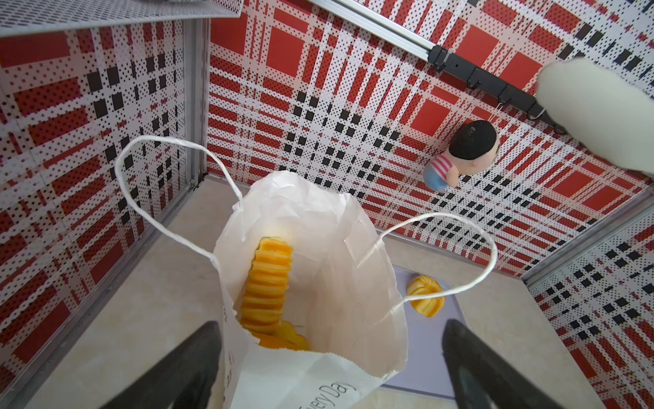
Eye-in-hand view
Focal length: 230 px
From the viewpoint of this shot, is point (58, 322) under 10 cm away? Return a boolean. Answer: False
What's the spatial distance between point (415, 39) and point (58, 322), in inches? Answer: 29.1 in.
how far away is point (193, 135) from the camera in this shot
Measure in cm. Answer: 56.2 cm.
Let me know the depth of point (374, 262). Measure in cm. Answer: 27.0 cm.
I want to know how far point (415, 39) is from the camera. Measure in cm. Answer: 43.1 cm.
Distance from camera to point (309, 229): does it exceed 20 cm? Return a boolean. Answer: True
